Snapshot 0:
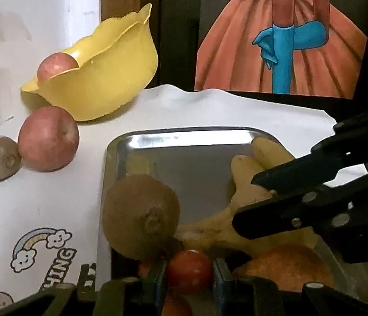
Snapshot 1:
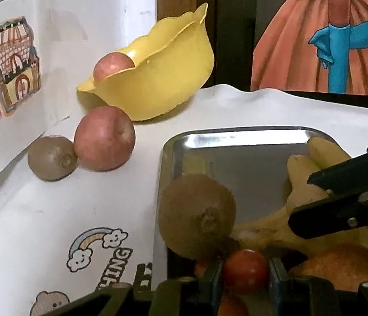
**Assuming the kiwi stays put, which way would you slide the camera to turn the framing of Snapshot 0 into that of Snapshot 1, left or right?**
Left

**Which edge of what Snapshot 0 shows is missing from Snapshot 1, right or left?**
Right

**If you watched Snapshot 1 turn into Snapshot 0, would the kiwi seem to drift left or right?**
Left

